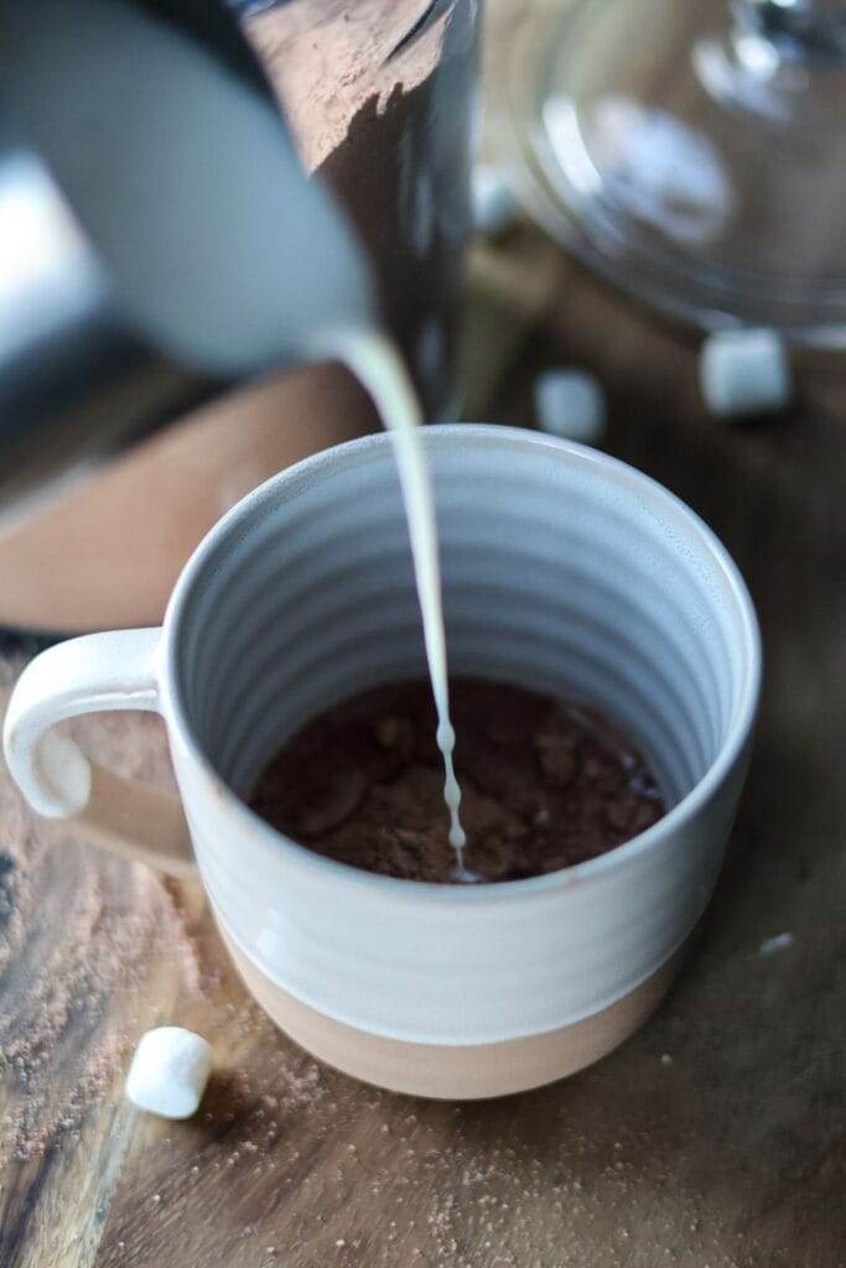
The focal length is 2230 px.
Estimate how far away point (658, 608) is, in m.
0.358
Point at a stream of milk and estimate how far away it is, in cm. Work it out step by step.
Location: (423, 535)
Edge pixels: (377, 333), (472, 878)
Span in pixels = √((472 - 377)² + (878 - 333)²) = 553 px
True span ≈ 8.3 cm
Distance from the camera = focal length · true span / span in pixels = 2230 · 8.3 / 553 = 33.5 cm
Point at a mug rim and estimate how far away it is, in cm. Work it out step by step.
Location: (496, 889)
Edge pixels: (161, 661), (759, 676)
Span in pixels = √((759 - 161)² + (676 - 661)²) = 598 px
True span ≈ 8.7 cm
Distance from the camera = focal length · true span / span in pixels = 2230 · 8.7 / 598 = 32.4 cm
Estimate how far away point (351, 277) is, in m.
0.306
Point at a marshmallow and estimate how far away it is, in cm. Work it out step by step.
Location: (169, 1071)
Edge pixels: (155, 1113), (183, 1030)
Span in pixels = √((183 - 155)² + (1113 - 1030)²) = 88 px
True span ≈ 1.5 cm
Distance from the camera = focal length · true span / span in pixels = 2230 · 1.5 / 88 = 38.0 cm
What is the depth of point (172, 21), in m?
0.291
